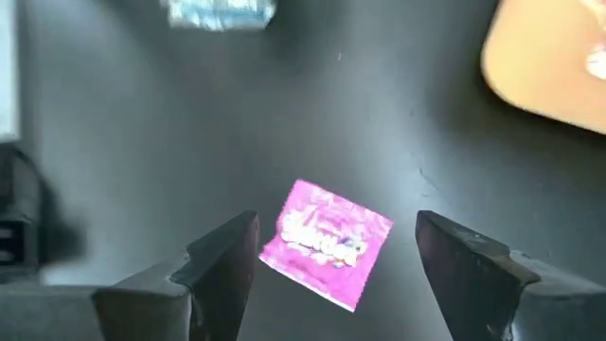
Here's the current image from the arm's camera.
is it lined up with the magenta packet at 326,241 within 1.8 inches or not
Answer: No
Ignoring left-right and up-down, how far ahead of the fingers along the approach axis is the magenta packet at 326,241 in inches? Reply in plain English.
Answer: 4.3 inches along the approach axis.
